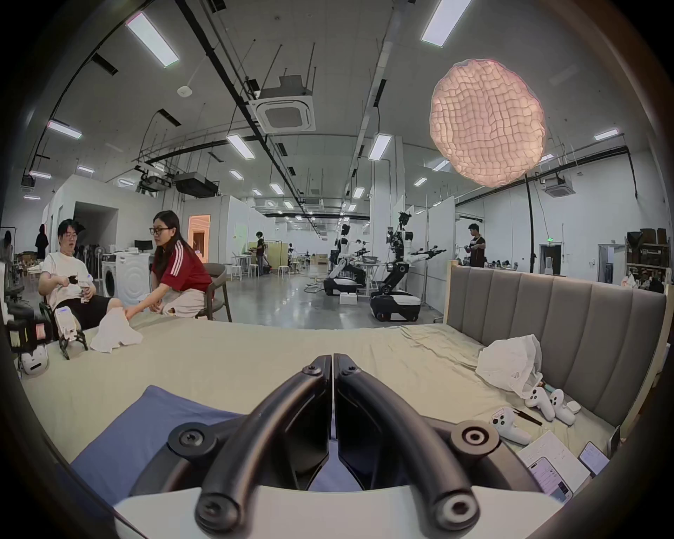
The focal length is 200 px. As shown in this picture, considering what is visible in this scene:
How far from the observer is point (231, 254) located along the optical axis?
6249 millimetres

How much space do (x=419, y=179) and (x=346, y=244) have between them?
16.051 feet

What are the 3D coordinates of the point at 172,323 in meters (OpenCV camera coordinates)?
(-0.900, 0.289, 0.821)

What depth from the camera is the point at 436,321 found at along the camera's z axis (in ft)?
8.10

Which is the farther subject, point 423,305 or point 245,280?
point 245,280

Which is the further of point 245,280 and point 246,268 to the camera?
point 246,268

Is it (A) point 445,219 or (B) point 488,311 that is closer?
(B) point 488,311

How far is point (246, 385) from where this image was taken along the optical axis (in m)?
0.48

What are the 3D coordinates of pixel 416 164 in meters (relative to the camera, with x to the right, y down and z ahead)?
(2.806, -3.725, 6.075)

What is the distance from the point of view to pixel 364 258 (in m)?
4.21

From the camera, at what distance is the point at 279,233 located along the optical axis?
7265 mm

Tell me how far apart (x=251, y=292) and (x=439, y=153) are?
7546 mm

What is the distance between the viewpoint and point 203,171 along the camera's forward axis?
548.6cm

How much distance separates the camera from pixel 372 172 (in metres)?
5.88

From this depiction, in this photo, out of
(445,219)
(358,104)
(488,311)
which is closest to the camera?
(488,311)

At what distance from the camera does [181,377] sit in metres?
0.43

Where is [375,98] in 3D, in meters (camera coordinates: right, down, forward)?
(0.783, -3.534, 3.073)

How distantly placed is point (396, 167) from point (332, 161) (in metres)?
2.35

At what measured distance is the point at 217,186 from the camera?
6077mm

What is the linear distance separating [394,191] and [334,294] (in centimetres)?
383.5

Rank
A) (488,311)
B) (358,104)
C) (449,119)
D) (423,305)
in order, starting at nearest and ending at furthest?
(488,311), (449,119), (423,305), (358,104)

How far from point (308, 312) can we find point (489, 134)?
118.16 inches

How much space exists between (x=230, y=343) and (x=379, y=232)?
5.62 meters
